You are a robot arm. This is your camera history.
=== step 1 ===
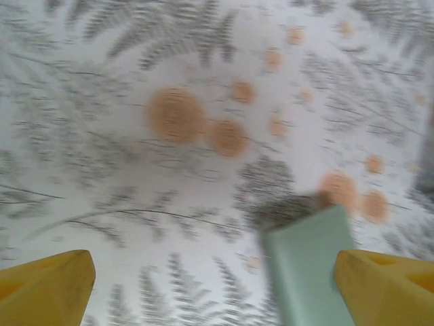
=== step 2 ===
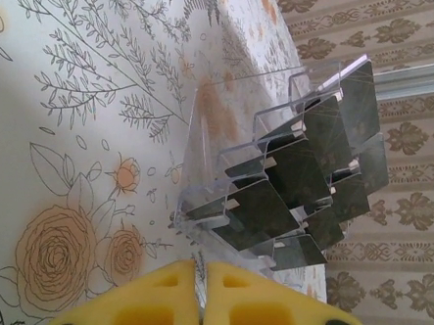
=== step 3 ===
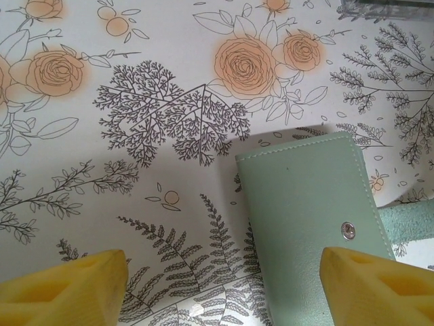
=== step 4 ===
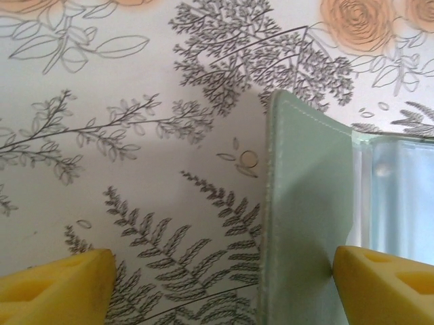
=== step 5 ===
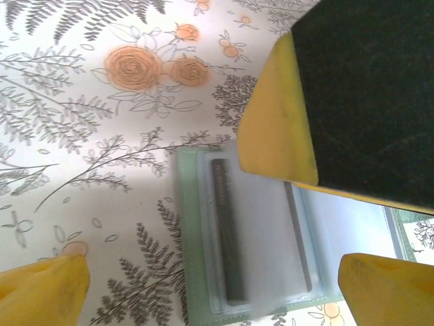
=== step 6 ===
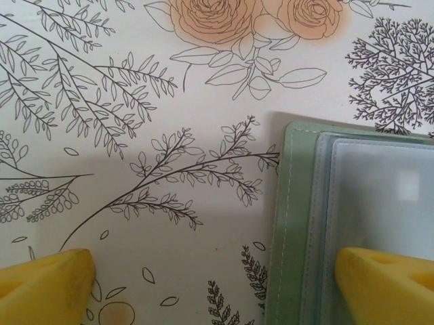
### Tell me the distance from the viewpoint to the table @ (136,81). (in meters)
0.104 m

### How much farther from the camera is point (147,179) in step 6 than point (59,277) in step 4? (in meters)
0.032 m

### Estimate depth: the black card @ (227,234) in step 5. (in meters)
0.161 m

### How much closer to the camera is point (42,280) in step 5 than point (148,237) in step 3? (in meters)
0.069 m

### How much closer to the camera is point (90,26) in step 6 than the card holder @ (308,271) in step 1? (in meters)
0.069 m

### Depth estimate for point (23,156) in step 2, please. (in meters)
0.133 m

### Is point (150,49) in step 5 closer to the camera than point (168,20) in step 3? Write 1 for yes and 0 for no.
0

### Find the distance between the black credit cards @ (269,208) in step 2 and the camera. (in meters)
0.251 m

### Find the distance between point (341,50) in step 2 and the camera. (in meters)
0.704 m

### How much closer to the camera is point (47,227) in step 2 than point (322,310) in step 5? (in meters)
0.026 m

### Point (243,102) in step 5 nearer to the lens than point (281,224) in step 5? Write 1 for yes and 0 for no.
0

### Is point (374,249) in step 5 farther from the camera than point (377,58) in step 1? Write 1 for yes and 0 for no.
0

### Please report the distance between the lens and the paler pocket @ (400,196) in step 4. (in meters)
0.119 m

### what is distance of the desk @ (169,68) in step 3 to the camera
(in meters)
0.152 m

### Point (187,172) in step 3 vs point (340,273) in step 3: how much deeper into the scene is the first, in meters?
0.067 m

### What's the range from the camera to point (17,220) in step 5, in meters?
0.148 m

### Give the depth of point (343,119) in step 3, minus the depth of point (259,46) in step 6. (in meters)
0.061 m

